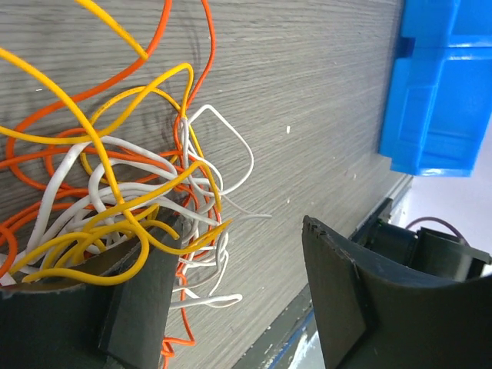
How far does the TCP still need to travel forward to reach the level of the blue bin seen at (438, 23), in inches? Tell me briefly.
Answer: About 10.2 inches along the axis.
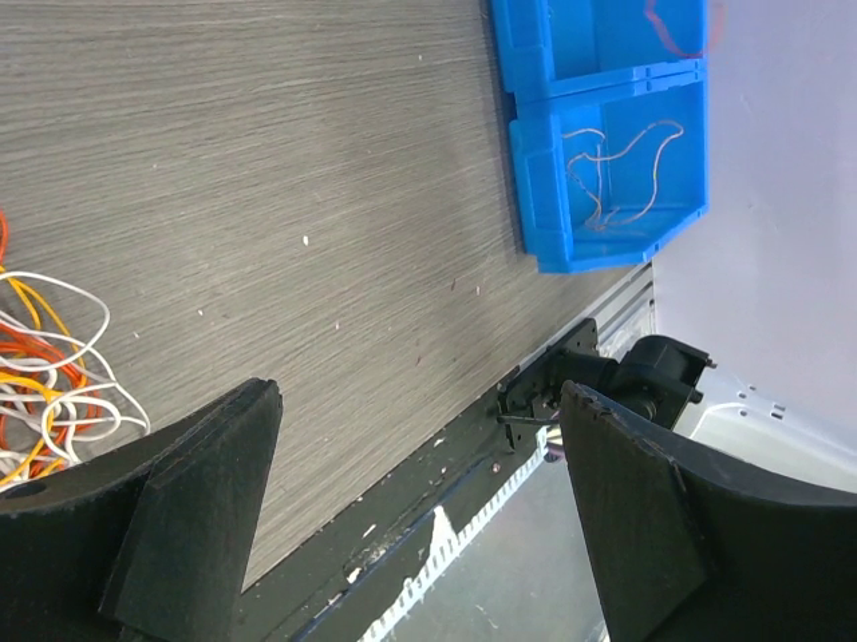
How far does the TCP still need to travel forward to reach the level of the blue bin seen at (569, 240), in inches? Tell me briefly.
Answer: About 10.9 inches along the axis.
